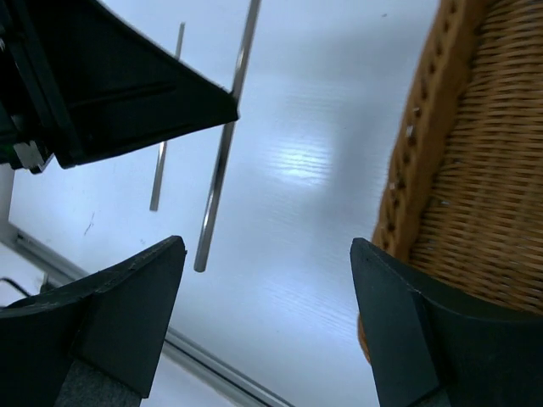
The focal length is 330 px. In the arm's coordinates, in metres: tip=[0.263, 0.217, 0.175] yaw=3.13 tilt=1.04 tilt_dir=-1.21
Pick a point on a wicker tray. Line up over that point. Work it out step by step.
Wicker tray: pixel (461, 214)
Spot straight below the gripper: (370, 233)
Offset right in the picture ≈ 0.069 m
Offset up in the picture ≈ 0.015 m
Picture right, in the arm's axes = (cos(yaw), sin(yaw)) = (cos(3.13), sin(3.13)) = (-1.000, 0.012)
Picture up, in the arm's axes = (-sin(yaw), cos(yaw)) = (-0.012, -1.000)
Move = offset right · picture right + offset up · picture up = 0.069 · (-1.000, 0.012) + 0.015 · (-0.012, -1.000) = (-0.069, -0.014) m
New position = tip + move = (0.263, 0.217) + (-0.069, -0.014) = (0.194, 0.203) m
Distance to move = √((-0.069)² + (-0.014)²) = 0.070 m
Lined up before the move (within 0.02 m)? 0.070 ≥ 0.02, so no
